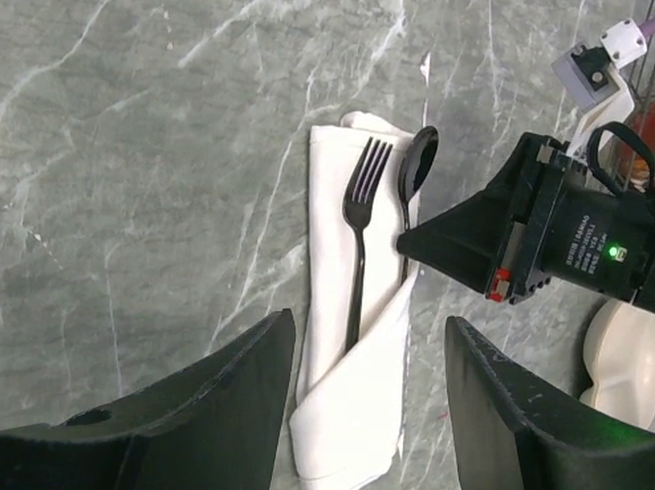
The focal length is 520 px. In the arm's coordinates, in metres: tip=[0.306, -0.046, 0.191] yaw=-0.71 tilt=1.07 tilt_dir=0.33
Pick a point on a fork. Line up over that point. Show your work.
Fork: pixel (367, 174)
Going straight down, the gripper lands at: (155, 288)
Gap right in the picture: about 0.132 m
Gap up in the picture: about 0.075 m
Picture right, in the arm's axes = (cos(yaw), sin(yaw)) = (cos(-0.71), sin(-0.71)) = (0.758, -0.652)
Picture up, in the arm's axes = (-sin(yaw), cos(yaw)) = (0.652, 0.758)
Move = gap right * picture right + gap up * picture up = 0.132 * (0.758, -0.652) + 0.075 * (0.652, 0.758) = (0.149, -0.029) m
Target = tip + move = (0.306, -0.046) + (0.149, -0.029) = (0.455, -0.075) m
Distance to move = sqrt(0.149^2 + (-0.029)^2) = 0.152 m
Lined up to begin with (within 0.02 m)? 0.152 >= 0.02, so no
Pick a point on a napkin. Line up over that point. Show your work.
Napkin: pixel (346, 419)
Going straight down, the gripper lands at: (155, 288)
Gap right in the picture: about 0.116 m
Gap up in the picture: about -0.090 m
Picture right, in the arm's axes = (cos(yaw), sin(yaw)) = (cos(-0.71), sin(-0.71)) = (0.758, -0.652)
Picture up, in the arm's axes = (-sin(yaw), cos(yaw)) = (0.652, 0.758)
Move = gap right * picture right + gap up * picture up = 0.116 * (0.758, -0.652) + (-0.090) * (0.652, 0.758) = (0.029, -0.144) m
Target = tip + move = (0.306, -0.046) + (0.029, -0.144) = (0.335, -0.190) m
Distance to move = sqrt(0.029^2 + (-0.144)^2) = 0.147 m
Lined up to begin with (within 0.02 m)? 0.147 >= 0.02, so no
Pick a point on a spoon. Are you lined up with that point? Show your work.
Spoon: pixel (420, 154)
Going straight down, the gripper lands at: (155, 288)
Gap right in the picture: about 0.168 m
Gap up in the picture: about 0.092 m
Picture right, in the arm's axes = (cos(yaw), sin(yaw)) = (cos(-0.71), sin(-0.71)) = (0.758, -0.652)
Picture up, in the arm's axes = (-sin(yaw), cos(yaw)) = (0.652, 0.758)
Move = gap right * picture right + gap up * picture up = 0.168 * (0.758, -0.652) + 0.092 * (0.652, 0.758) = (0.187, -0.040) m
Target = tip + move = (0.306, -0.046) + (0.187, -0.040) = (0.493, -0.086) m
Distance to move = sqrt(0.187^2 + (-0.040)^2) = 0.191 m
Lined up (within 0.02 m)? 0.191 >= 0.02, so no
